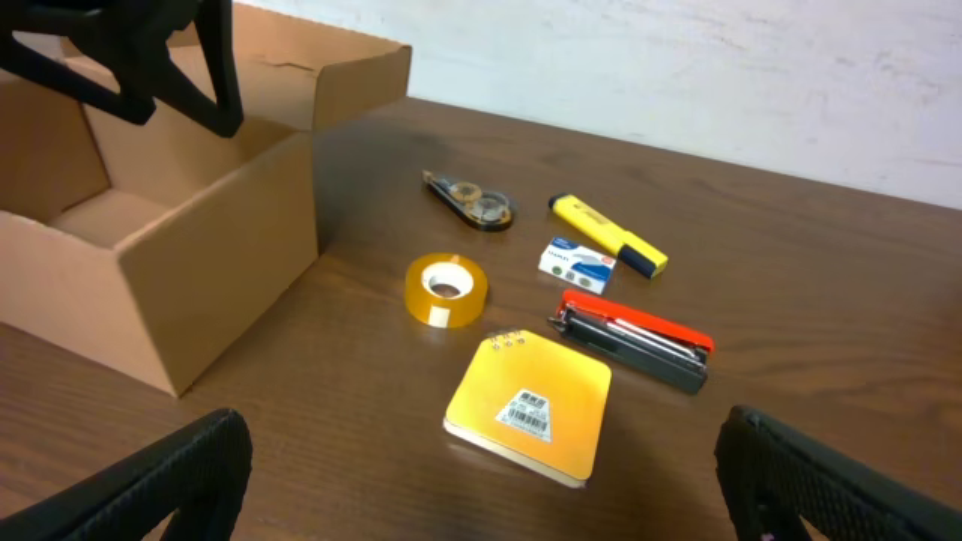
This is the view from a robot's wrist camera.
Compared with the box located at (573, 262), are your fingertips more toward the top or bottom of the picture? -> Bottom.
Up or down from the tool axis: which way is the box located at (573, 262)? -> Down.
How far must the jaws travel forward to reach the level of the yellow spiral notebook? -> 13.9 cm.
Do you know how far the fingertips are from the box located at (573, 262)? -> 28.5 cm.
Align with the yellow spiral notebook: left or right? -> Right.
